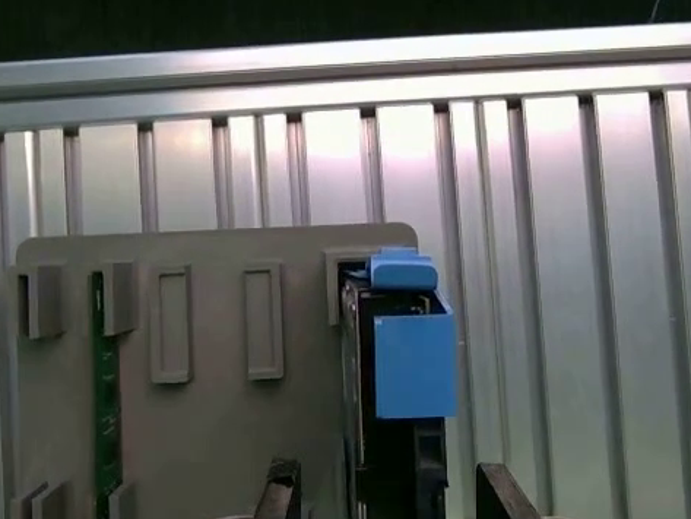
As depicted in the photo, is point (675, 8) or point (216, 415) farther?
point (675, 8)

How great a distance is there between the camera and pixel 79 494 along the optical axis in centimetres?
29.5

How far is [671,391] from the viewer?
0.31 meters

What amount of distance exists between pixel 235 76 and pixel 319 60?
4.5cm

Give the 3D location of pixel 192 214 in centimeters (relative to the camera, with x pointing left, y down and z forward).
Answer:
(8.1, -2.4, 30.4)

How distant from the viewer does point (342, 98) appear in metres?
0.30

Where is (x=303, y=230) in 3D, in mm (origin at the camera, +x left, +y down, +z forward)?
(22, -15, 298)

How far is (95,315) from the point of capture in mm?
274

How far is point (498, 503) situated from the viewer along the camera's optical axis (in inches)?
4.93

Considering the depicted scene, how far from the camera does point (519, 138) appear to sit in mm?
310

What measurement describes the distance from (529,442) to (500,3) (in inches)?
40.14

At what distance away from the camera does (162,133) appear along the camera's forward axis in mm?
304

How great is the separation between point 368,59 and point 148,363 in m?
0.20

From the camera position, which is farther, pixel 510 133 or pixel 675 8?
pixel 675 8

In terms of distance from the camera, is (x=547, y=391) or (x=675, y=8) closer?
(x=547, y=391)

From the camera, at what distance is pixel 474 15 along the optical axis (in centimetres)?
110.4

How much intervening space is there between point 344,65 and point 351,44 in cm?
1.2

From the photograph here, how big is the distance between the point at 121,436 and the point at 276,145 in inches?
6.64

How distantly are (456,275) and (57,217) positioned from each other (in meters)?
0.21

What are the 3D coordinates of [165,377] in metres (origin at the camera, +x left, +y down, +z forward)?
(0.088, 0.058, 0.286)

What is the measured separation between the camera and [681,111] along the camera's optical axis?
1.011 ft
